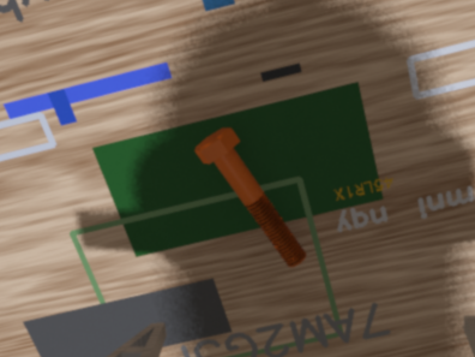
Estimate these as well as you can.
- fingertips → the bolt: 4.6 cm
- end effector aim correction toward pixel (7, 94): left: 9.9 cm, up: 6.1 cm
- pixel (7, 94) forward separation from fingertips along the approach axis: 3.8 cm
